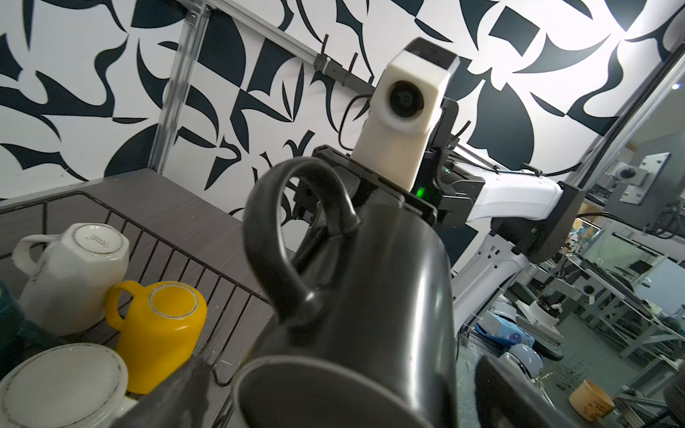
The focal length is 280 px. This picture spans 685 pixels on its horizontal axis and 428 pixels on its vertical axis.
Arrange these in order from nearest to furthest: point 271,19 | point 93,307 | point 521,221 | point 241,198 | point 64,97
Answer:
point 93,307 → point 521,221 → point 64,97 → point 271,19 → point 241,198

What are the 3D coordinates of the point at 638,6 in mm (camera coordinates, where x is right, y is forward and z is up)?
(639, 604, 419)

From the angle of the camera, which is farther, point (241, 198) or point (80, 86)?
point (241, 198)

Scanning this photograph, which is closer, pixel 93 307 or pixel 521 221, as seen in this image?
pixel 93 307

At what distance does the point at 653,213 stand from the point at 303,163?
31.20 inches

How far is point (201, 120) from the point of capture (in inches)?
30.30

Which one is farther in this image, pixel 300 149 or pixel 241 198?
pixel 241 198

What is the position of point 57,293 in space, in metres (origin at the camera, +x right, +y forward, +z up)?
(-0.307, 0.291, -0.080)

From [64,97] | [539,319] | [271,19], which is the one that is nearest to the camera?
[64,97]

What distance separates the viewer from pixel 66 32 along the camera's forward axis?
459 mm

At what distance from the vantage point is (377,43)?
2.219 feet

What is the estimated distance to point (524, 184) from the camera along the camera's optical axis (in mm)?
365

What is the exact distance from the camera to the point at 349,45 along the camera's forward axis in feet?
2.241

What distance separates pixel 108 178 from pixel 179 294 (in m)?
0.526

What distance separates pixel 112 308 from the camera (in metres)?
0.337

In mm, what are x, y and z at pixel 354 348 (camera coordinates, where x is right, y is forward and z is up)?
(3, 77, -35)

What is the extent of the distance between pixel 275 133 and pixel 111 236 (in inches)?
19.67

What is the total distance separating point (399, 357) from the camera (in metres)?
0.077

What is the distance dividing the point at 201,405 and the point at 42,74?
0.645 m

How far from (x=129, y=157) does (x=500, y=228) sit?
869mm

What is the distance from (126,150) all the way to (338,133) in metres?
0.542

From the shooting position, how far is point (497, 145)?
712mm

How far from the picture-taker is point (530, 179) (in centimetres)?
38.7
